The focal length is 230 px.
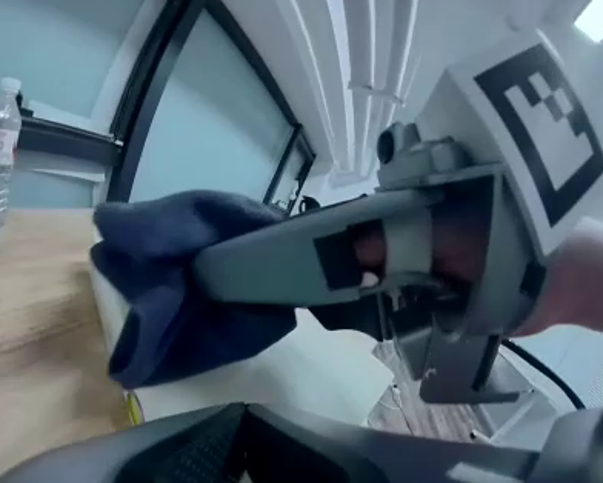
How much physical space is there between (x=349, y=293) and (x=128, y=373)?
11.7 cm

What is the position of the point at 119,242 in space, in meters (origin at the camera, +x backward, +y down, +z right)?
(-0.092, -0.003, -0.087)

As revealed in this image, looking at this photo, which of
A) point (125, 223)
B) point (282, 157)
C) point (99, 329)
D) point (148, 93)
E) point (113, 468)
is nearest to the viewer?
point (113, 468)

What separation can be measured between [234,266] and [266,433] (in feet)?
0.237

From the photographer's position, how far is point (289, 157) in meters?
2.506

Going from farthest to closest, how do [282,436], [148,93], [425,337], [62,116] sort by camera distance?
1. [148,93]
2. [62,116]
3. [425,337]
4. [282,436]

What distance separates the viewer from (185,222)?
0.345ft

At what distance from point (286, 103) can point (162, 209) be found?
2.280 meters

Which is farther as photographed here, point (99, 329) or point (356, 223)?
point (99, 329)

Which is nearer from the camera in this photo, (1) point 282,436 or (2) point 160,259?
(1) point 282,436

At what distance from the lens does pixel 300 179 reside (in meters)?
3.344

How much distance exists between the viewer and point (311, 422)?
0.060 meters

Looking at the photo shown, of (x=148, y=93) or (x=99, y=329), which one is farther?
(x=148, y=93)

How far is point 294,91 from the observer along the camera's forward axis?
1.775 metres

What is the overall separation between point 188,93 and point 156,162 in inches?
15.81

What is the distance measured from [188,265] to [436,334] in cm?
13.6

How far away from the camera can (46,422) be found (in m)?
0.058

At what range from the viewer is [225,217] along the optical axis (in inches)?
4.51

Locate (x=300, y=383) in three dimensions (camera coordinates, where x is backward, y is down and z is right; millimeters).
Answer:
(-140, 95, 3)

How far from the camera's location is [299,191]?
3.371 meters

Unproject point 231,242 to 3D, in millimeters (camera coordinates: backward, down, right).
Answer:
(-107, 0, -33)

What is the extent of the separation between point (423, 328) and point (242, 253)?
0.104 metres

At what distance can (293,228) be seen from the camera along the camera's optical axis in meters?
0.104
